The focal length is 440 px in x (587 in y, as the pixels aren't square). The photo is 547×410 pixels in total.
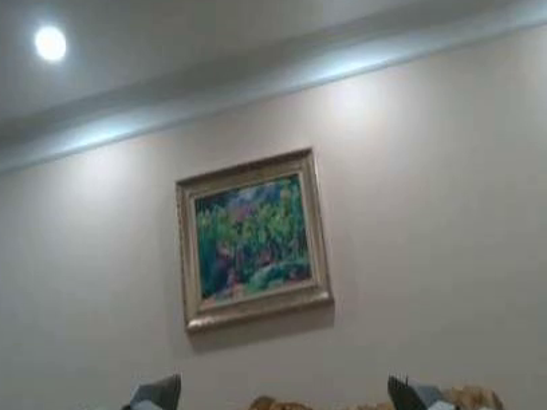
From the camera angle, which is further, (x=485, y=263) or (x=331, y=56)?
(x=331, y=56)

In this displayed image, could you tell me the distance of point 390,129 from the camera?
2.52 m

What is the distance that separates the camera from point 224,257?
2.44 metres

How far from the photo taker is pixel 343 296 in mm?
2313

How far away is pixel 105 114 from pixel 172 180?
22.60 inches

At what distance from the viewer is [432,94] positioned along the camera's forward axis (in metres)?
2.54

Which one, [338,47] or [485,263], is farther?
[338,47]

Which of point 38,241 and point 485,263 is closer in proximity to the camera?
point 485,263

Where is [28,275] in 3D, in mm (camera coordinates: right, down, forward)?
(-1481, 319, 2562)

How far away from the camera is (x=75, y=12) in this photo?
224.8 centimetres

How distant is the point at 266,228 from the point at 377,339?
751 mm

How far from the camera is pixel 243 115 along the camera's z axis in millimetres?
2658

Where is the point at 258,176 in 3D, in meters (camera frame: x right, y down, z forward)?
(-0.091, -0.120, 2.506)

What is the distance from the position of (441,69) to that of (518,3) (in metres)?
0.54

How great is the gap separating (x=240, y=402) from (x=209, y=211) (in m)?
0.82

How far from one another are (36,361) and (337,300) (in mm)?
1729

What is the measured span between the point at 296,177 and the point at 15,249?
175.8cm

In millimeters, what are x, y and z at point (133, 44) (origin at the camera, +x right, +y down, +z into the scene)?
(-798, -678, 2498)

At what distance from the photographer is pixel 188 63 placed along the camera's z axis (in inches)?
105.87

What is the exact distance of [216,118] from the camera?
267.6cm

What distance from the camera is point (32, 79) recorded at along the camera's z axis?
254.1 centimetres
